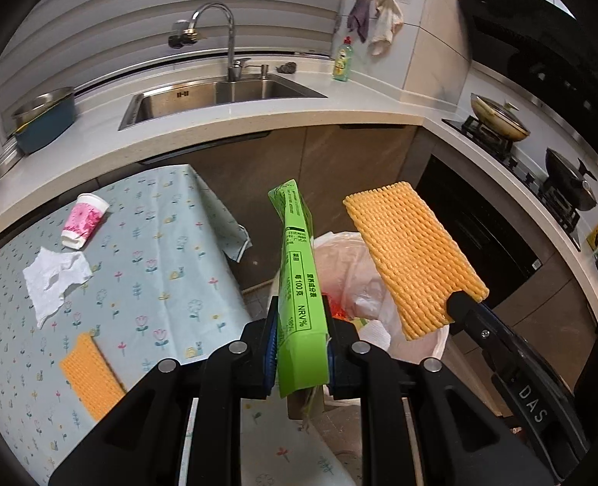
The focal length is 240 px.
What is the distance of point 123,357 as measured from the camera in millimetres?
177

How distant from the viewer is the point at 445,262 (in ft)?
0.482

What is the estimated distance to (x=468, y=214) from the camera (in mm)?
701

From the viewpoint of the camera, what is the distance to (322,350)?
6.8 centimetres

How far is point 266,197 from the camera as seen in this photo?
2.138 ft

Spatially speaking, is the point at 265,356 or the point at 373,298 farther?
the point at 373,298

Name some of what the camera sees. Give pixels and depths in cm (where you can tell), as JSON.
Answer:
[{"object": "lined trash bin", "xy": [347, 268], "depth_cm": 40.0}, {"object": "flowered worktop", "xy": [159, 260], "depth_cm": 26.2}, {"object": "crumpled tissue", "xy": [55, 278]}, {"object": "green wasabi box", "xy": [300, 275], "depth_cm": 9.5}, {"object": "pink paper cup", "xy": [84, 220]}]

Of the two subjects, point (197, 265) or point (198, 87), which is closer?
point (197, 265)

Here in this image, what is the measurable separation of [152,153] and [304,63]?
898 millimetres

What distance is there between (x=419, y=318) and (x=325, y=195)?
0.680 m

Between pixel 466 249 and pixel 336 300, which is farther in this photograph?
pixel 466 249

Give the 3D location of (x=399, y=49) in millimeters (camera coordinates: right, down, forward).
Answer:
(396, -758, 632)

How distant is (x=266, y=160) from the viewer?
55.7 centimetres

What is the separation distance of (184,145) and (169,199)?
14.1cm

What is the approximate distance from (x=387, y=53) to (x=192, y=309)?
1078mm

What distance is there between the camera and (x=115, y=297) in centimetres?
21.9

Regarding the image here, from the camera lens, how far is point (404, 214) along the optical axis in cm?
17.8

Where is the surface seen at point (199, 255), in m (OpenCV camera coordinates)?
(-0.124, 0.016, 0.276)
